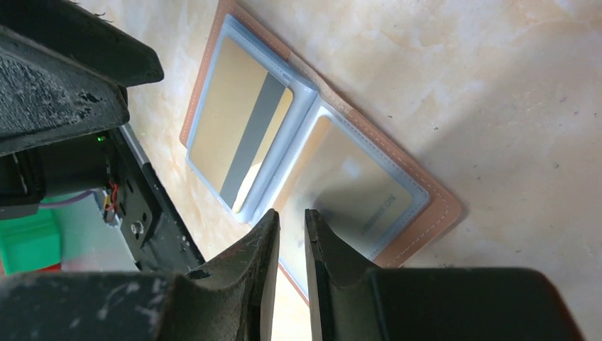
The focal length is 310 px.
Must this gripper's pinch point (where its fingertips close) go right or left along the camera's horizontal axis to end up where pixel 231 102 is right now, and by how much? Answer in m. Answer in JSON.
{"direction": "left", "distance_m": 0.034}

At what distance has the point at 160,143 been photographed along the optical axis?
0.841ft

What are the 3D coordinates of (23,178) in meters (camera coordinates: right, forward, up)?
(-0.232, 0.253, -0.005)

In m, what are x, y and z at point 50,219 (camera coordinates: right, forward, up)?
(-0.463, 0.558, -0.087)

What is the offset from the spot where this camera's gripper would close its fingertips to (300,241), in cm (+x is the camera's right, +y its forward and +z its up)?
(0.4, 2.0, -1.8)

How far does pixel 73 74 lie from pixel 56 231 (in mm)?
628

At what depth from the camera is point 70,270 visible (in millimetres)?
573

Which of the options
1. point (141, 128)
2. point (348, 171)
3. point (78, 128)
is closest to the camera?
point (78, 128)

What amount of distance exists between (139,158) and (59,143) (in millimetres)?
70

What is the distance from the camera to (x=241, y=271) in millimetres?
76

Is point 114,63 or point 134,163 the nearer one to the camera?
point 114,63

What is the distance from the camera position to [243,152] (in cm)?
16.8

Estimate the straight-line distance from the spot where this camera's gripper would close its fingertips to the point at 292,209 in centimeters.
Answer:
1.9

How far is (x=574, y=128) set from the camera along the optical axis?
0.087 m

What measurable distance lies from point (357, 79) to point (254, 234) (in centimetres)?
7.6

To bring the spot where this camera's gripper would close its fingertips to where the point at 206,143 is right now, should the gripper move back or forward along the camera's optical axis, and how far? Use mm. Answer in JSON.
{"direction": "forward", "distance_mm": 40}

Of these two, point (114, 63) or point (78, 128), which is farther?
point (114, 63)

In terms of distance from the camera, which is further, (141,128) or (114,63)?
(141,128)

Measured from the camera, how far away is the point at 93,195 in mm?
398

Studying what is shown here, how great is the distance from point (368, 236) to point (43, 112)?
0.408 ft

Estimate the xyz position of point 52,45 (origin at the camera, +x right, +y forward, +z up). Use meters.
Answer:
(-0.097, 0.118, 0.049)

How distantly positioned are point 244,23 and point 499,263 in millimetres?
160

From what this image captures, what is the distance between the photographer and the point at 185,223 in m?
0.255

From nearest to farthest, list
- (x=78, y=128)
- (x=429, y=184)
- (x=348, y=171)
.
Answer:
(x=78, y=128), (x=429, y=184), (x=348, y=171)

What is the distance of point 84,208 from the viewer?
0.435 m

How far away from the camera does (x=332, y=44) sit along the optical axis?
0.435ft

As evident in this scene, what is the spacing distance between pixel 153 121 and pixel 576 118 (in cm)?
26.6
